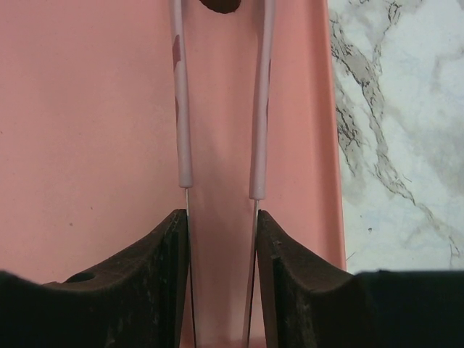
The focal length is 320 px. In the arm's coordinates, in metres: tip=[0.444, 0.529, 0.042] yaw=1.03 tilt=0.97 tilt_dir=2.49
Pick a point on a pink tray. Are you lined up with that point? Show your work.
Pink tray: at (51, 188)
Going straight down, the gripper lands at: (219, 214)
Offset right in the picture ≈ -0.083 m
Offset up in the picture ≈ 0.013 m
Picture right, in the arm's axes = (cos(yaw), sin(yaw)) = (cos(1.03), sin(1.03)) = (0.515, 0.857)
Picture up, in the arm's axes = (-sin(yaw), cos(yaw)) = (-0.857, 0.515)
Move = offset right × picture right + offset up × picture up = -0.083 × (0.515, 0.857) + 0.013 × (-0.857, 0.515) = (-0.054, -0.064) m
Target = tip + move = (0.444, 0.529) + (-0.054, -0.064) = (0.390, 0.465) m
Distance to move = √((-0.054)² + (-0.064)²) = 0.084 m
Lined up (within 0.02 m)? 0.084 ≥ 0.02, so no
